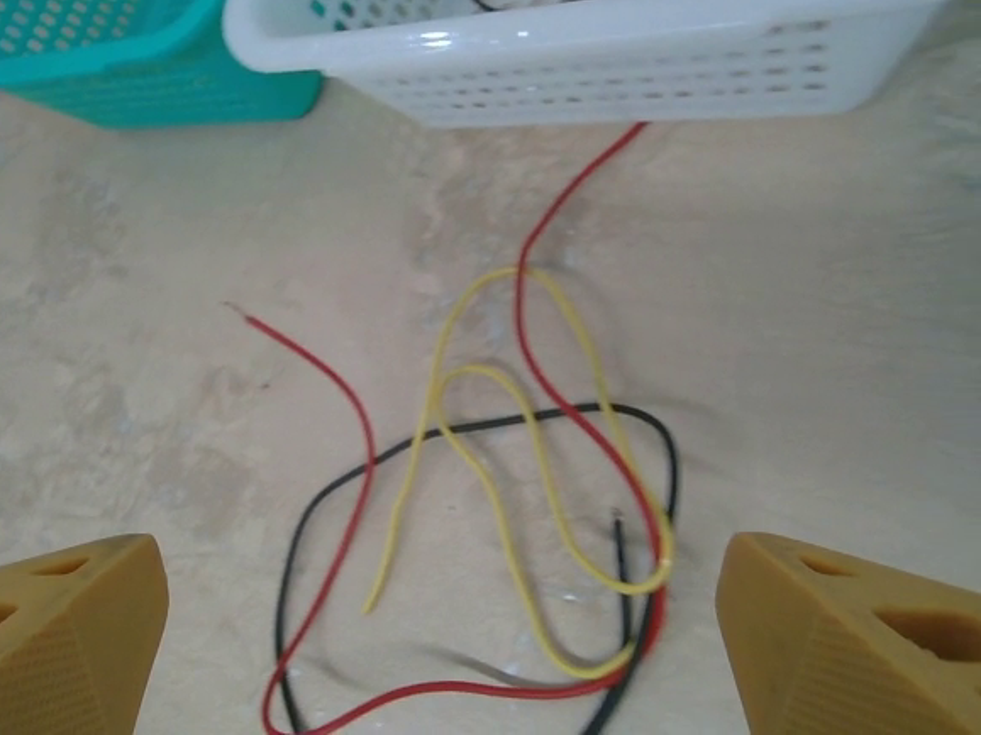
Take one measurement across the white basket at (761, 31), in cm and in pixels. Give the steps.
Real size: about 23.4 cm
Edge pixels: (226, 24), (925, 24)
Size in the image = 925 - 226 = 699 px
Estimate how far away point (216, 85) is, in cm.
33.5
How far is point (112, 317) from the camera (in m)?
0.406
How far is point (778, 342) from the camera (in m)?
0.232
